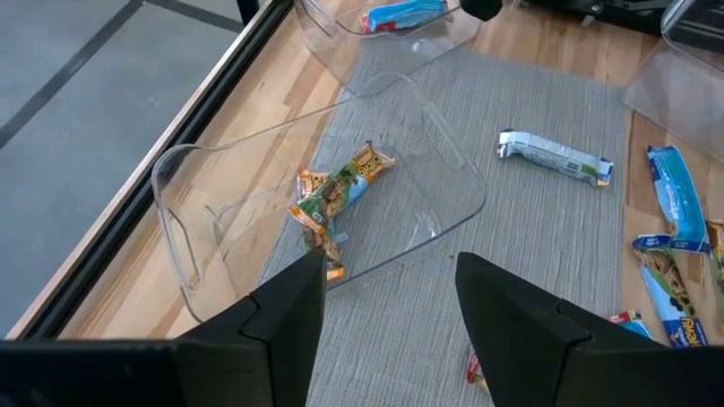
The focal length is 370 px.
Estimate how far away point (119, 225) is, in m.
0.395
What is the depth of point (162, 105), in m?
1.584
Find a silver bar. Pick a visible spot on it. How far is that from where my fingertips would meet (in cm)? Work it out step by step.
Where the fingertips would meet: pixel (398, 270), depth ≈ 11.0 cm
Silver bar: pixel (556, 157), depth ≈ 44.2 cm
Ahead = object depth - fingertip depth = 44.2 - 11.0 = 33.2 cm
Right of the fingertips ≈ 22.2 cm
Down from the fingertips ≈ -7.9 cm
Straight-line distance = sqrt(ahead^2 + right^2 + down^2) = sqrt(33.2^2 + 22.2^2 + (-7.9)^2) = 40.7 cm
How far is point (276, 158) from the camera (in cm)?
44.9
